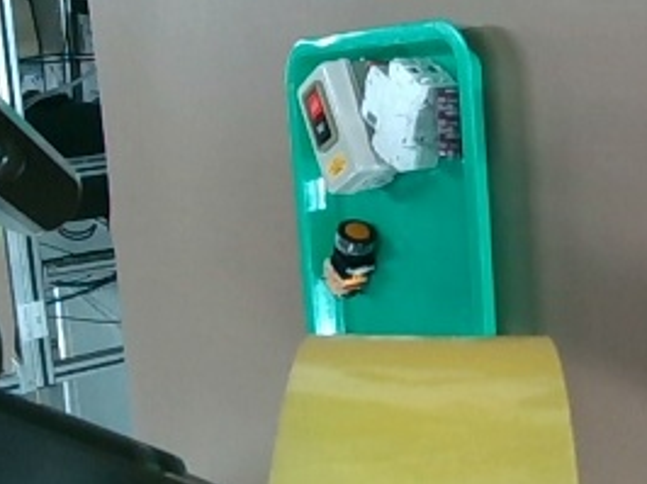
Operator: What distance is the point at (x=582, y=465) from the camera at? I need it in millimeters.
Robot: ~654 mm.
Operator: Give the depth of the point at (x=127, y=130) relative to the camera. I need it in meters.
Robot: ~1.319 m.
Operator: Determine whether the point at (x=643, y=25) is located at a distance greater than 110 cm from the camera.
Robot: No.
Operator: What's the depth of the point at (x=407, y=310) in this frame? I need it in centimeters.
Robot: ~81.0 cm.
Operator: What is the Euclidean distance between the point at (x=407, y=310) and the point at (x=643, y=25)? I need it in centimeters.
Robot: ~34.4 cm.
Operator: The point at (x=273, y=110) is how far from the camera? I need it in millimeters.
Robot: ~966 mm.
